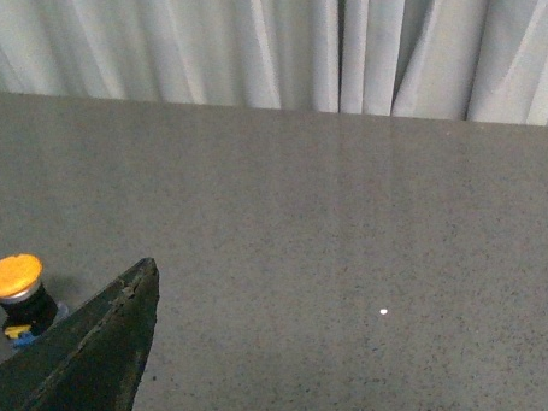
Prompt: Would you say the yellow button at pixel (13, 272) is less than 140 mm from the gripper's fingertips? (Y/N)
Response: N

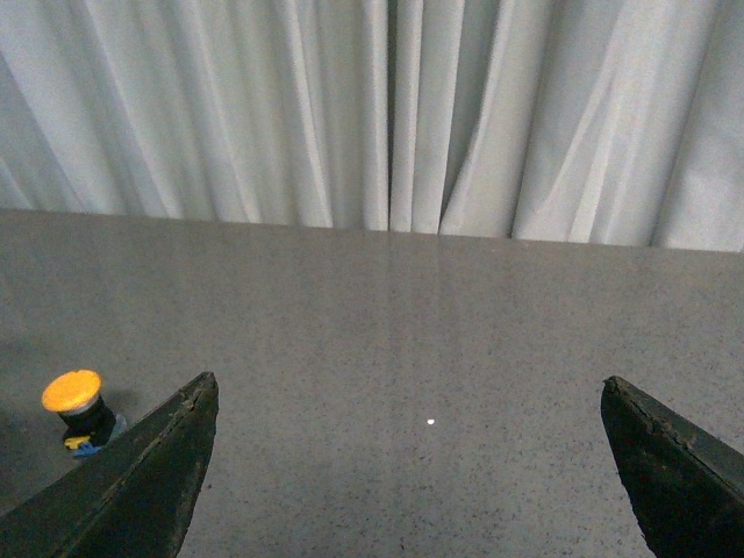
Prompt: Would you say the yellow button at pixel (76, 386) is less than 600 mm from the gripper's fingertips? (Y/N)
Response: Y

